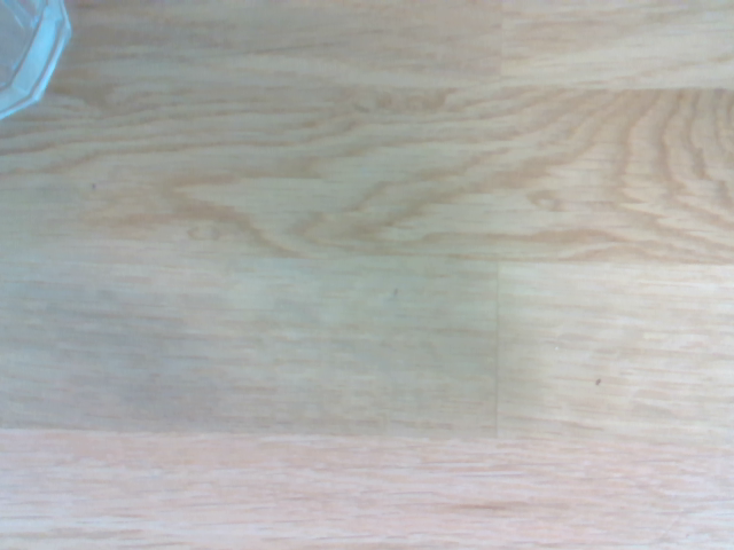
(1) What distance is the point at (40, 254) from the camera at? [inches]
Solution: about 7.9 inches
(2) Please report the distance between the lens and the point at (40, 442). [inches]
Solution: about 7.8 inches
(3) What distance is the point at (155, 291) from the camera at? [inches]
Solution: about 7.9 inches
